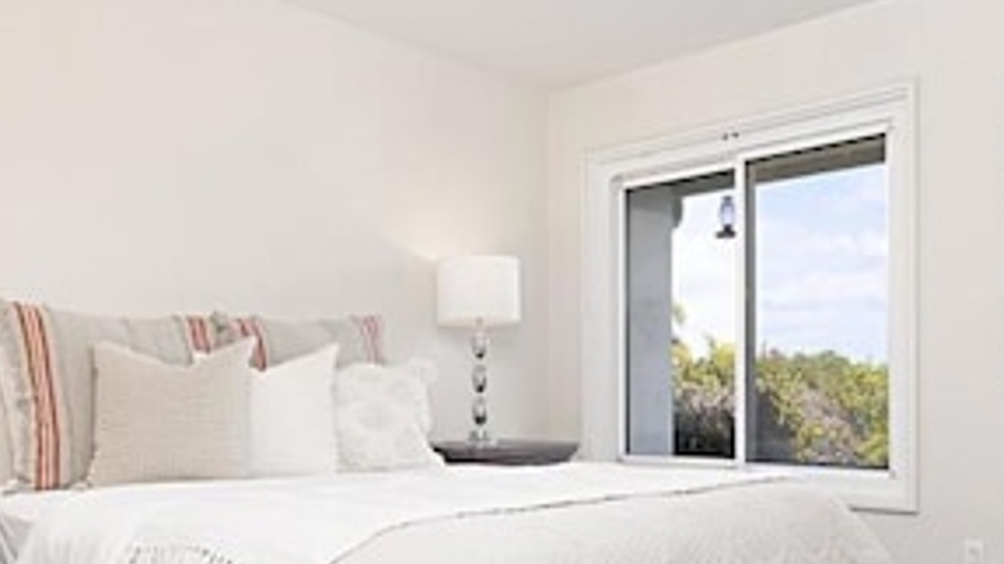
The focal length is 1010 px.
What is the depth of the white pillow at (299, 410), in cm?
299.2
